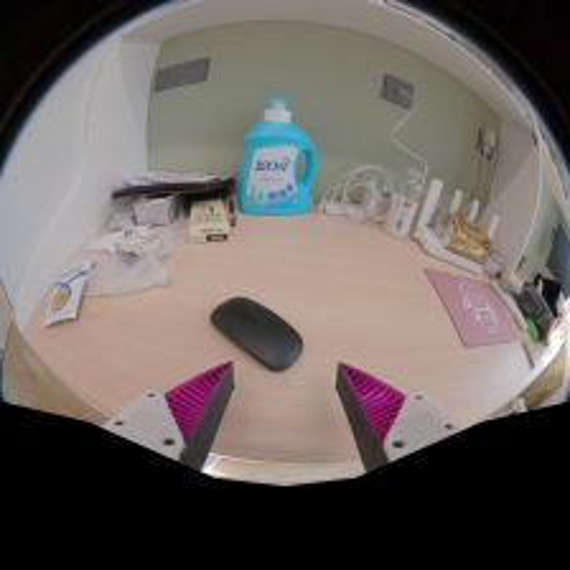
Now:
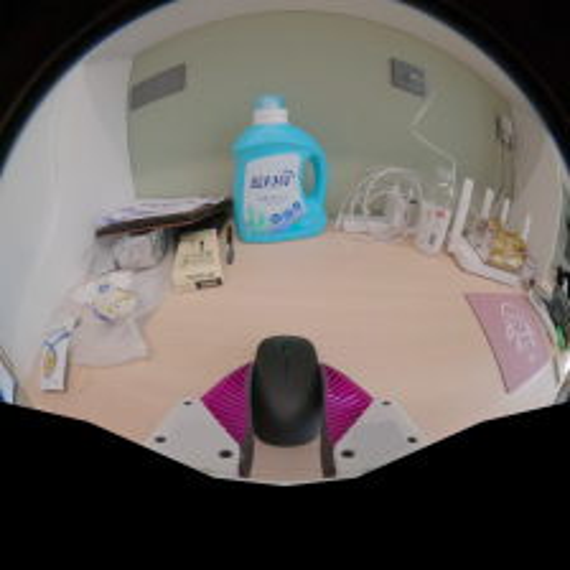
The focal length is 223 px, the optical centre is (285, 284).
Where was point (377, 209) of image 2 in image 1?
[355, 198]
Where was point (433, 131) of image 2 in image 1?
[413, 138]
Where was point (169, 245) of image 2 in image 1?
[179, 210]
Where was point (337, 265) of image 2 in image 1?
[317, 235]
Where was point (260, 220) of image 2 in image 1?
[260, 195]
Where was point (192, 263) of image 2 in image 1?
[204, 220]
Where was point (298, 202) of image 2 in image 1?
[291, 184]
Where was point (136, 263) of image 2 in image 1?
[152, 220]
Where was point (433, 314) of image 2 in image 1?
[393, 276]
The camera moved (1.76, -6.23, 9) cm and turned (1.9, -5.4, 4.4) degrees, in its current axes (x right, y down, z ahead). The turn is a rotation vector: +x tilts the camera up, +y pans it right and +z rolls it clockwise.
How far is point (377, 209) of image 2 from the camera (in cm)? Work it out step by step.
In image 1: (355, 198)
Lens distortion: too large to triangulate
Depth by eye ~ 47.0 cm
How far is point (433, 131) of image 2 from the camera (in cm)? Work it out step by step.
In image 1: (413, 138)
Lens distortion: too large to triangulate
Depth by eye ~ 33.0 cm
